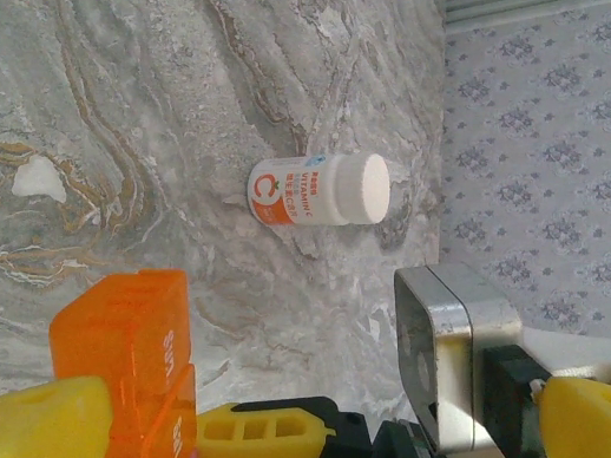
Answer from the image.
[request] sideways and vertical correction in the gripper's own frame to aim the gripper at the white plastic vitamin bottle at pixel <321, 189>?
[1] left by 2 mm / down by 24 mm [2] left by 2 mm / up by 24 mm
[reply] [1] left by 2 mm / down by 24 mm
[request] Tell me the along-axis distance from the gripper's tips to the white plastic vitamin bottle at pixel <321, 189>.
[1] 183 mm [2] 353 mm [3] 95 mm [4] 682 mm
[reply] [1] 183 mm
